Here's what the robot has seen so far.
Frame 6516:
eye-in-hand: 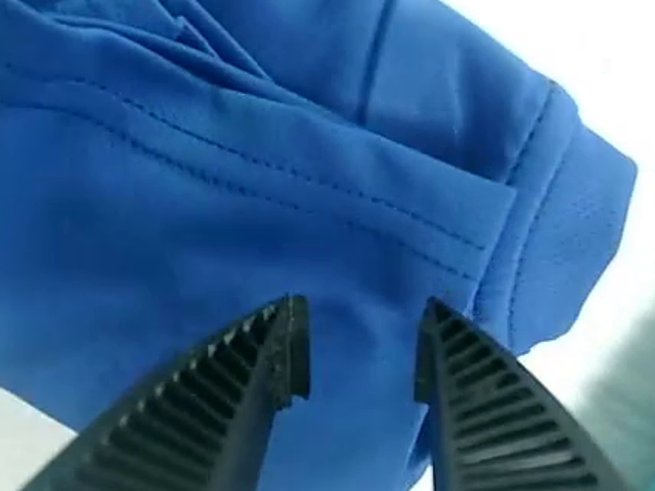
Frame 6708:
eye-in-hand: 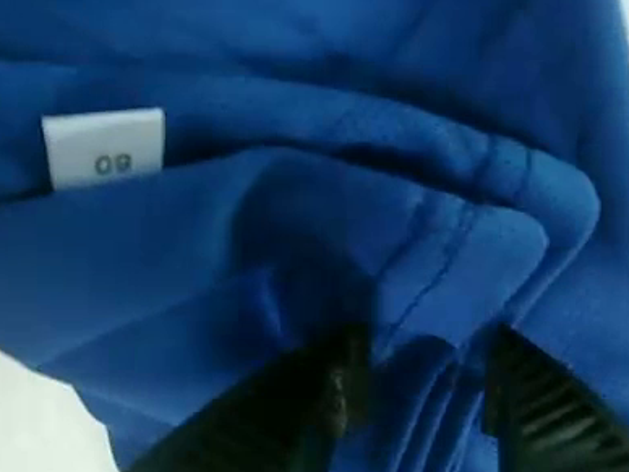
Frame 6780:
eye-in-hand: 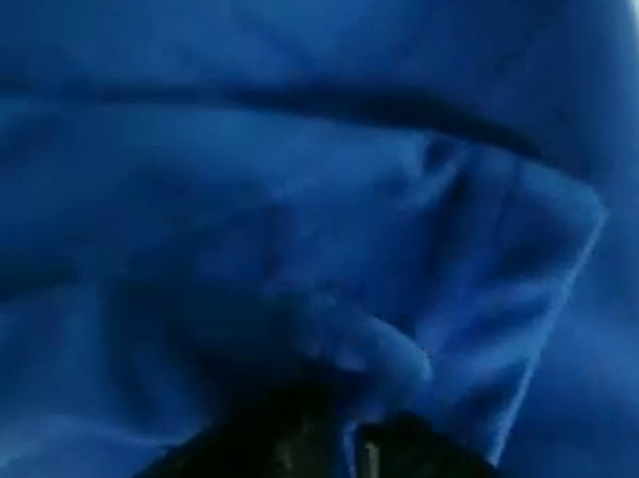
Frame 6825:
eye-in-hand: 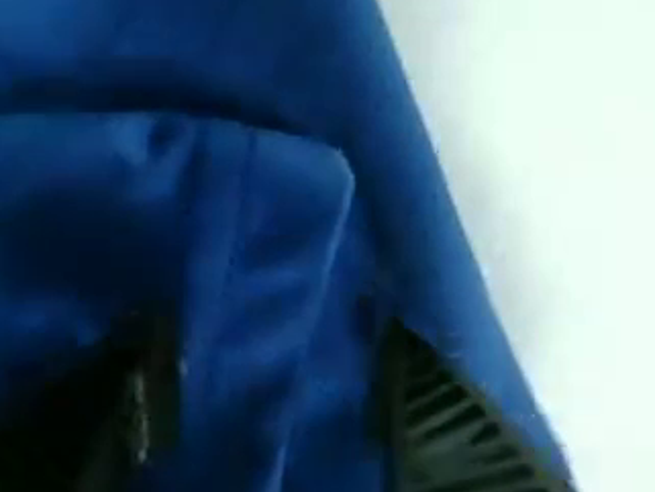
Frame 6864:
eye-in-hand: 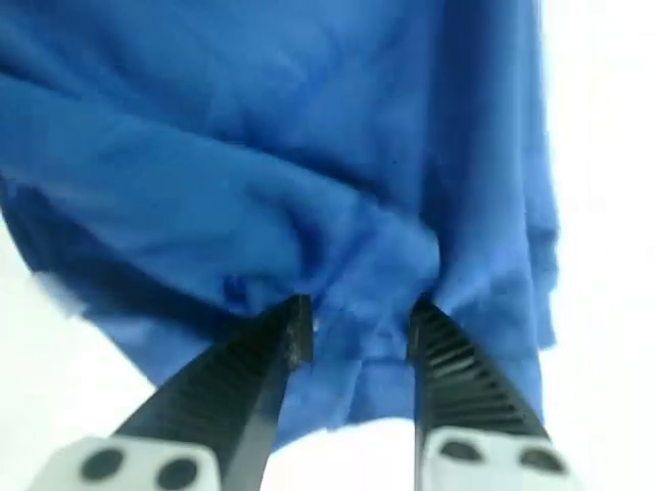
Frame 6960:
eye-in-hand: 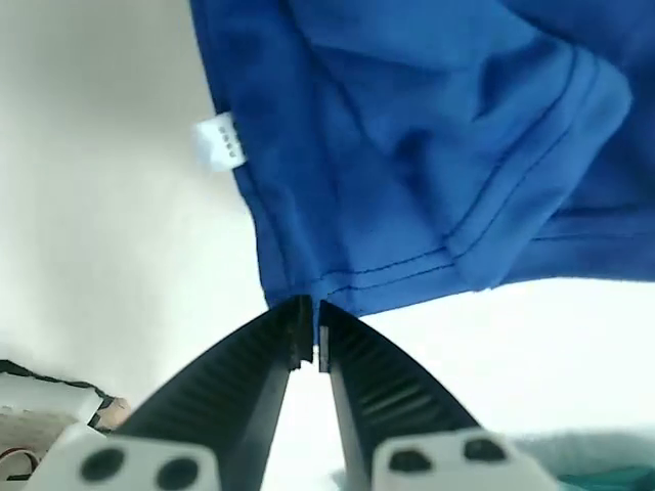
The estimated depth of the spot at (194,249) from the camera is 185 millimeters.
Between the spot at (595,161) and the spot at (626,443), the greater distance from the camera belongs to the spot at (626,443).
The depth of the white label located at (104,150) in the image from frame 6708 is 133 millimeters.
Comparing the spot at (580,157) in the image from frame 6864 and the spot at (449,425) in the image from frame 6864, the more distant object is the spot at (580,157) in the image from frame 6864.
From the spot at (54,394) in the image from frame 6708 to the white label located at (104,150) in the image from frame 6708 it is 60 millimeters.
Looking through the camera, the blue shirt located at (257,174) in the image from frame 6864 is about 130 millimeters away.
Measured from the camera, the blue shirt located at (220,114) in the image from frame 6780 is 134 millimeters away.
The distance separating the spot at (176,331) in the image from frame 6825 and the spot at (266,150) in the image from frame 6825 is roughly 30 millimeters.
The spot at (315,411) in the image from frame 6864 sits 154 millimeters from the camera.
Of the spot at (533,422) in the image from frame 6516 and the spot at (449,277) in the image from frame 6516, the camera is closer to the spot at (533,422) in the image from frame 6516.
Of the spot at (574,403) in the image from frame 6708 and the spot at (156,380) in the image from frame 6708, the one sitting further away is the spot at (156,380) in the image from frame 6708.
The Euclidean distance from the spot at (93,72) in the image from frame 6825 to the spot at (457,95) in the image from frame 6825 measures 55 millimeters.
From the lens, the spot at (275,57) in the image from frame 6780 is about 135 millimeters away.
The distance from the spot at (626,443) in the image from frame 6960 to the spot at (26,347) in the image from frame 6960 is 286 millimeters.
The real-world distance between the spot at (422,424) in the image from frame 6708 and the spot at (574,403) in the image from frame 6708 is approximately 45 millimeters.
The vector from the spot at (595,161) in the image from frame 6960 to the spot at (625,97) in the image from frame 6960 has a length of 21 millimeters.
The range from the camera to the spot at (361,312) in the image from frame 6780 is 138 millimeters.
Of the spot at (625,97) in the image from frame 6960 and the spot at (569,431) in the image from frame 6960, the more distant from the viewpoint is the spot at (569,431) in the image from frame 6960.
